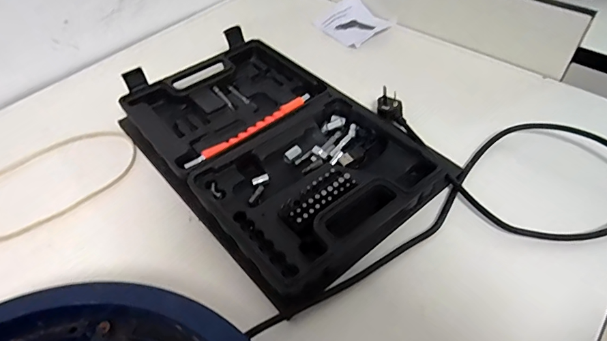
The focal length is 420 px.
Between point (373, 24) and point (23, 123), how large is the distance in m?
0.523

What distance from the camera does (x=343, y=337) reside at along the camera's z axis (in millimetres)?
344

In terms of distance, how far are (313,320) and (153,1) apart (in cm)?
55.4

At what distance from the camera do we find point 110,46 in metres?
0.624

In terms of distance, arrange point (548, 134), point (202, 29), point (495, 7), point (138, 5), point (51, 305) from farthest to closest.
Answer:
1. point (202, 29)
2. point (138, 5)
3. point (495, 7)
4. point (548, 134)
5. point (51, 305)

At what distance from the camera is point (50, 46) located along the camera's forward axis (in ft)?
1.886

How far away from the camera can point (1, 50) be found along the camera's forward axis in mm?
542

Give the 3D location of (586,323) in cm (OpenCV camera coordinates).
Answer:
(24.4, 13.2, 35.7)

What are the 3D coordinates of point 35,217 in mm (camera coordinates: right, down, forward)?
(-278, 48, 429)

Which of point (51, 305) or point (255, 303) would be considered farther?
point (255, 303)

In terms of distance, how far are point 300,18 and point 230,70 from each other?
8.59 inches

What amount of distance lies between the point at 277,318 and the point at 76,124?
0.367 meters

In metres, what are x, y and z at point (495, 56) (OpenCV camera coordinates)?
(0.280, -0.166, 0.605)

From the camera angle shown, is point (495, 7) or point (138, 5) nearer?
point (495, 7)

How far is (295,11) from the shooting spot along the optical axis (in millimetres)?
723

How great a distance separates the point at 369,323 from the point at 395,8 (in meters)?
0.510

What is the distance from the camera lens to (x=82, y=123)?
52.3 cm

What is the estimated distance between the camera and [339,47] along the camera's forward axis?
2.097 feet

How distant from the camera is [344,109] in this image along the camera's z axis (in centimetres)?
49.1

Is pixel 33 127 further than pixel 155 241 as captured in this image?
Yes

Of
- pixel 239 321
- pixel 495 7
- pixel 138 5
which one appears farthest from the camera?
pixel 138 5

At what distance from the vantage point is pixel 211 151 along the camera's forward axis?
17.74 inches

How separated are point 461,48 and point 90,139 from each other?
1.746 ft
